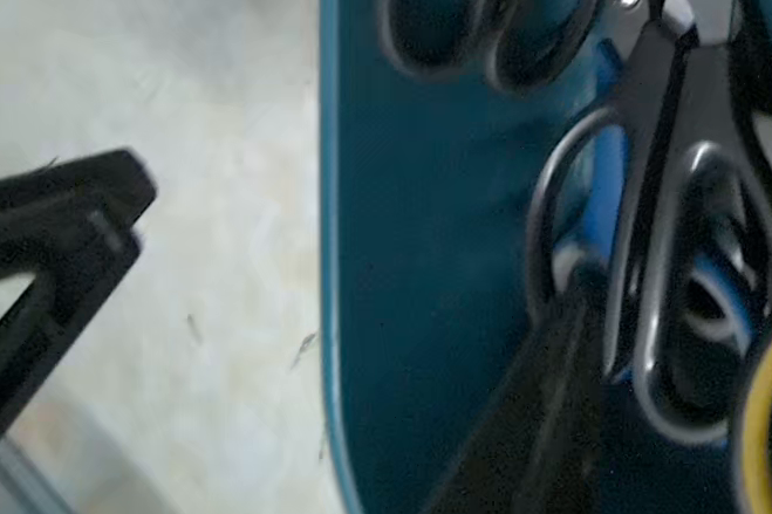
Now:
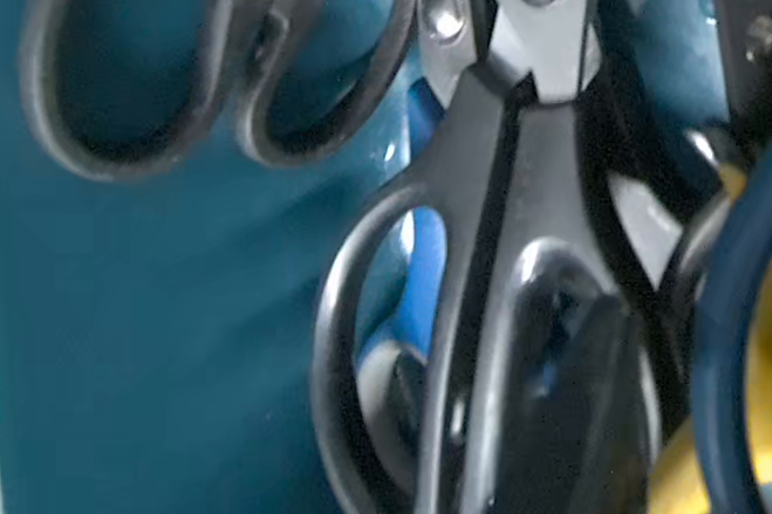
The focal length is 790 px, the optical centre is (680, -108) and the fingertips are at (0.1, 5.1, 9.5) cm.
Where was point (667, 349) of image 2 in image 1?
out of view
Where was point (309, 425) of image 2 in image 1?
[512, 304]
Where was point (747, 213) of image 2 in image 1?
out of view
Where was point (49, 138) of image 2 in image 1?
[388, 41]
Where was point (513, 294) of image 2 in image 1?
[679, 183]
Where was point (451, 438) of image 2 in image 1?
[629, 297]
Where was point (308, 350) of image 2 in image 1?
[515, 245]
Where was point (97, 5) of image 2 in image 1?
out of view
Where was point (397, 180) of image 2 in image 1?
[592, 106]
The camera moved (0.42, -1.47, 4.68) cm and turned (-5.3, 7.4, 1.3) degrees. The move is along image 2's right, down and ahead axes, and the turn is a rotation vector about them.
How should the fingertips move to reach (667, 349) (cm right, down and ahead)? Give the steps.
Match in image 1: out of view, so can't triangulate
Depth by eye ~ 10.8 cm
Right of the camera ~ -0.2 cm
Down from the camera ~ 5.8 cm
Offset = (right, down, depth) - fingertips = (-0.2, 5.8, 10.8) - (0.1, 5.1, 9.5) = (-0.3, 0.7, 1.3) cm
Is that point where the fingertips would close? maybe
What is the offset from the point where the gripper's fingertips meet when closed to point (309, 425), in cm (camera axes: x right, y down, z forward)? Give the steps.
Match in image 1: (512, 304)
Lens distortion: small
With the camera's turn undone = (512, 304) rotated by (5.3, -7.4, -1.3) degrees = (420, 232)
Parallax in y = 232 - 425 = -193 px
Pixels from centre = 232 - (-108) = 340 px
Depth = (focal length * move down - pixels from centre * move ahead) / parallax = (790 * (-1.47) - 340 * 4.68) / (-193) = (-1161.3 - 1591.2) / (-193) = -2752.5 / (-193) = 14.3 cm
Right of the camera ~ -6.7 cm
Down from the camera ~ 9.1 cm
Offset = (right, down, depth) - fingertips = (-6.7, 9.1, 14.3) - (0.1, 5.1, 9.5) = (-6.8, 4.0, 4.8) cm
Is that point where the fingertips would close? no
